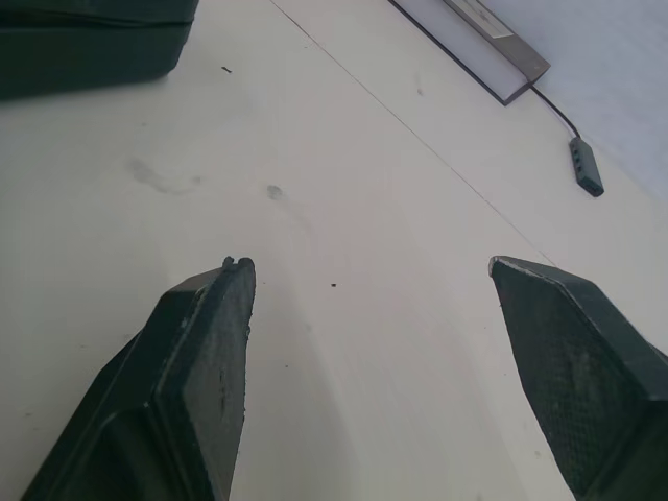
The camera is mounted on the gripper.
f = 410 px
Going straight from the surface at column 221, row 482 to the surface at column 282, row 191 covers 139 millimeters.
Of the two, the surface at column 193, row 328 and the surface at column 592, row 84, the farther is the surface at column 592, row 84.
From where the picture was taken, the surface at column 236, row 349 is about 80 millimeters away.
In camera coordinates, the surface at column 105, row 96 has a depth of 163 millimeters.
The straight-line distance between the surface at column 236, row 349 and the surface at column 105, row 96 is 137 millimeters.
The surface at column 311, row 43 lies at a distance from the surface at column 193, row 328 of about 293 millimeters.
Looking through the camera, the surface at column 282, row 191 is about 189 millimeters away.
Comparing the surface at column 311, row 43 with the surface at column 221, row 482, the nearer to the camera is the surface at column 221, row 482.
